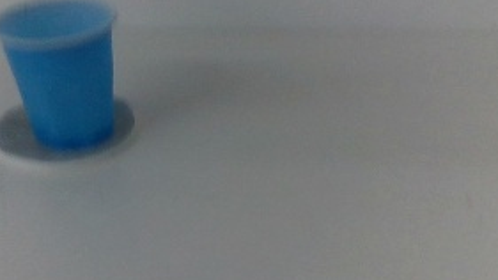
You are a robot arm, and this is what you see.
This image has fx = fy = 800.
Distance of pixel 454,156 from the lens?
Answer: 47.4 cm.
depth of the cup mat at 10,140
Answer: 49.4 cm.
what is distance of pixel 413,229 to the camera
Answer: 41.3 cm.
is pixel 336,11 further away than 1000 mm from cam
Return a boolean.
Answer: False
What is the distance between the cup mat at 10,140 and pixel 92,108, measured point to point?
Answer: 6.6 cm.
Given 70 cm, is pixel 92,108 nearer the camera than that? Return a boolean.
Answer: True
